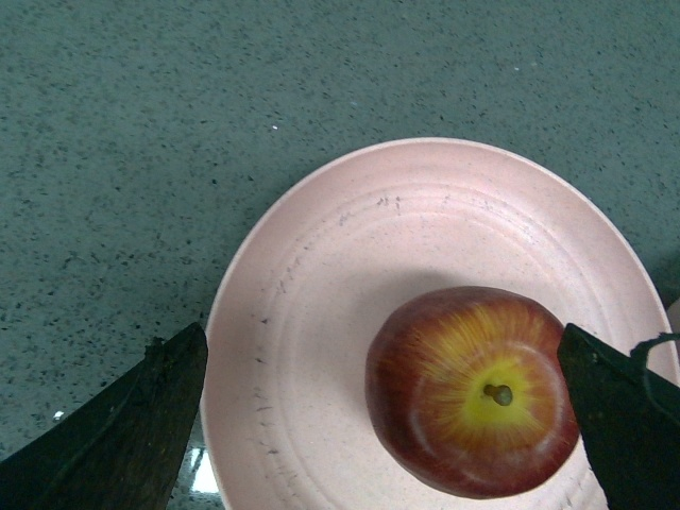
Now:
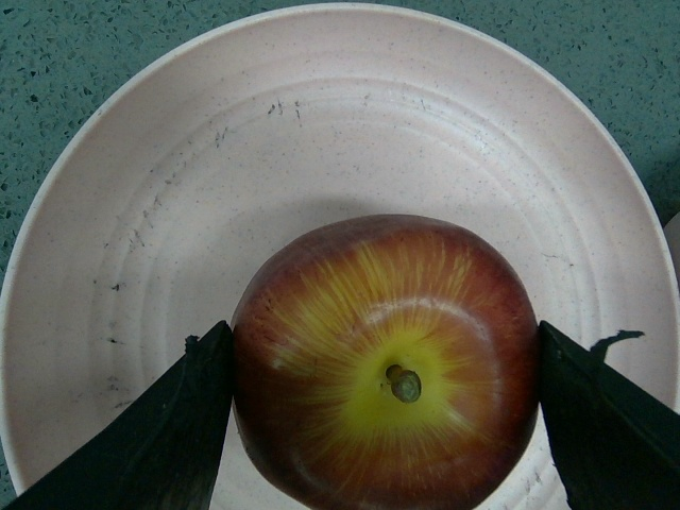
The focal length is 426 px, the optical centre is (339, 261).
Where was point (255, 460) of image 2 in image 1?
[393, 440]
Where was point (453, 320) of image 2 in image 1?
[532, 356]
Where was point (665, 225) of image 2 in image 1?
[668, 308]
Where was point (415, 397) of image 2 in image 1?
[509, 402]
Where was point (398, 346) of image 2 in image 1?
[498, 370]
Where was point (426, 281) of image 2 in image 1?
[517, 330]
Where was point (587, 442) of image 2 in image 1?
on the gripper
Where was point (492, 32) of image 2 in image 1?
[535, 154]
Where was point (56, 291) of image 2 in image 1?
[232, 319]
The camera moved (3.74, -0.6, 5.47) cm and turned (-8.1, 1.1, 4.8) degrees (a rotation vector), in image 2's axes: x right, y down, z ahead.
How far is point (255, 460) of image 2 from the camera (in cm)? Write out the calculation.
Match in image 1: (393, 440)
Lens distortion: small
Corrected for the turn = (393, 440) rotated by (8.1, -1.1, -4.8) degrees = (394, 368)
Parallax in x = 394 - 255 = 139 px
Pixels from centre = 394 - 339 = 55 px
Depth = (focal length × move right - pixels from centre × move ahead) / parallax = (426 × 3.74 - 55 × 5.47) / 139 = (1593.24 - 300.85) / 139 = 1292.39 / 139 = 9.3 cm
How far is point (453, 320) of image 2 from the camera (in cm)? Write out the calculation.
Match in image 1: (532, 356)
Lens distortion: small
Corrected for the turn = (532, 356) rotated by (8.1, -1.1, -4.8) degrees = (523, 278)
Parallax in x = 523 - 453 = 70 px
Pixels from centre = 523 - 339 = 184 px
Depth = (focal length × move right - pixels from centre × move ahead) / parallax = (426 × 3.74 - 184 × 5.47) / 70 = (1593.24 - 1006.48) / 70 = 586.76 / 70 = 8.4 cm
